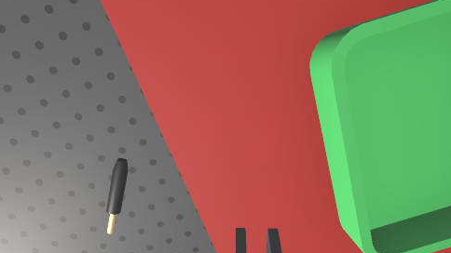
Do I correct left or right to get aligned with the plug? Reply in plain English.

Left, as far as I can tell.

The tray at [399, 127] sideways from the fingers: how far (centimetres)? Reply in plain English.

It's 10.6 cm to the right.

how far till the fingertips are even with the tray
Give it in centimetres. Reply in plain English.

Still 9.3 cm.

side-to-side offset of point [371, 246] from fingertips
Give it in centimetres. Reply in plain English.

From here, 8.2 cm to the right.

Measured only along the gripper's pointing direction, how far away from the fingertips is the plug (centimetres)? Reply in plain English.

Looks like 6.0 cm.

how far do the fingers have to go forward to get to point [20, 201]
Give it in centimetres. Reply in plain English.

Estimated 6.1 cm.

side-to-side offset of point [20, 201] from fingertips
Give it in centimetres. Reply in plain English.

16.1 cm to the left, roughly.

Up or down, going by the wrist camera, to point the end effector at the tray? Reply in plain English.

Move up in the image.

